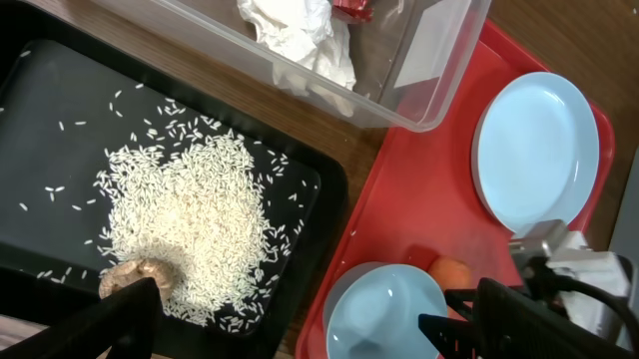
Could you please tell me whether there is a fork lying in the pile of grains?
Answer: No, there is no fork in the pile of grains.
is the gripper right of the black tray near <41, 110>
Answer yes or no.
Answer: Yes.
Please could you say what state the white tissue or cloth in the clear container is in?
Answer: Crumpled.
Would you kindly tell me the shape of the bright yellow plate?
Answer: The plate is pale blue, and it's round.
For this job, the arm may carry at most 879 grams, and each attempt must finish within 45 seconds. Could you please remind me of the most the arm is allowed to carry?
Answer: The arm may carry at most 879 grams.
